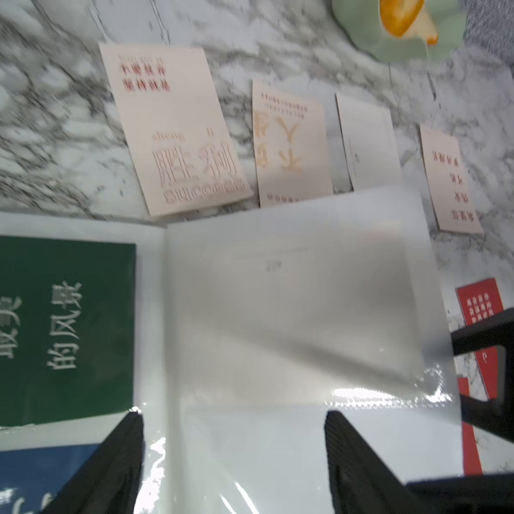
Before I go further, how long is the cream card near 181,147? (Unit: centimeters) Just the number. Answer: 14.0
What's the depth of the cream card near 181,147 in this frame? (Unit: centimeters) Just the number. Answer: 23.9
